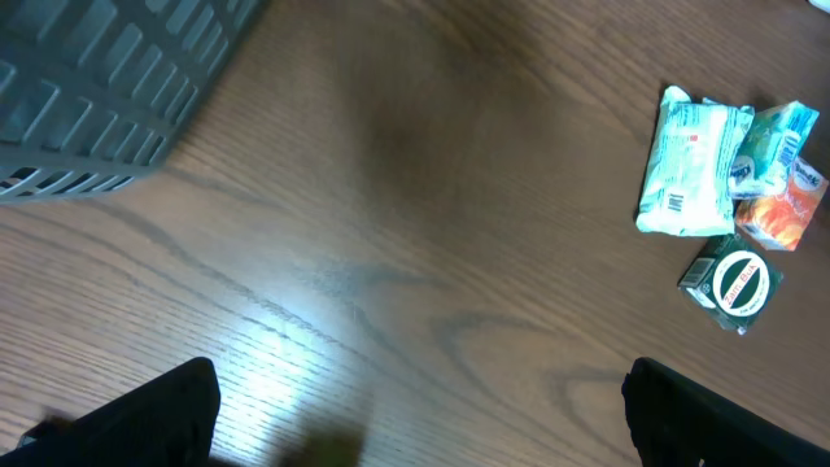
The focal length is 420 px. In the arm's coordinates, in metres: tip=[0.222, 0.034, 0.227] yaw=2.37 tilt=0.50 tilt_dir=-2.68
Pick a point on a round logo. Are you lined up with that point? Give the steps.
Round logo: pixel (742, 273)
Where the gripper would land: (363, 280)
Gap right in the image ≈ 0.320 m
Gap up in the image ≈ 0.006 m
Image right, in the arm's axes = (cos(yaw), sin(yaw)) = (cos(2.37), sin(2.37)) = (-0.717, 0.697)
Image up, in the arm's axes = (-sin(yaw), cos(yaw)) = (-0.697, -0.717)
Move = gap right * image right + gap up * image up = 0.320 * (-0.717, 0.697) + 0.006 * (-0.697, -0.717) = (-0.234, 0.219) m
New position = tip + move = (0.222, 0.034) + (-0.234, 0.219) = (-0.012, 0.253) m
Length of the move = sqrt((-0.234)^2 + 0.219^2) = 0.320 m
Lined up (within 0.02 m)? 0.320 >= 0.02, so no
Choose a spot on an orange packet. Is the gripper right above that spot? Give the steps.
Orange packet: pixel (773, 218)
Where the gripper would land: (363, 280)
Gap right in the image ≈ 0.343 m
Gap up in the image ≈ 0.053 m
Image right, in the arm's axes = (cos(yaw), sin(yaw)) = (cos(2.37), sin(2.37)) = (-0.717, 0.697)
Image up, in the arm's axes = (-sin(yaw), cos(yaw)) = (-0.697, -0.717)
Move = gap right * image right + gap up * image up = 0.343 * (-0.717, 0.697) + 0.053 * (-0.697, -0.717) = (-0.283, 0.201) m
New position = tip + move = (0.222, 0.034) + (-0.283, 0.201) = (-0.061, 0.235) m
Length of the move = sqrt((-0.283)^2 + 0.201^2) = 0.347 m
Lined up (within 0.02 m)? 0.347 >= 0.02, so no
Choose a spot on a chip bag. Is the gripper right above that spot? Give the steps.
Chip bag: pixel (687, 209)
Where the gripper would land: (363, 280)
Gap right in the image ≈ 0.263 m
Gap up in the image ≈ 0.059 m
Image right, in the arm's axes = (cos(yaw), sin(yaw)) = (cos(2.37), sin(2.37)) = (-0.717, 0.697)
Image up, in the arm's axes = (-sin(yaw), cos(yaw)) = (-0.697, -0.717)
Move = gap right * image right + gap up * image up = 0.263 * (-0.717, 0.697) + 0.059 * (-0.697, -0.717) = (-0.230, 0.141) m
New position = tip + move = (0.222, 0.034) + (-0.230, 0.141) = (-0.008, 0.175) m
Length of the move = sqrt((-0.230)^2 + 0.141^2) = 0.270 m
Lined up (within 0.02 m)? 0.270 >= 0.02, so no
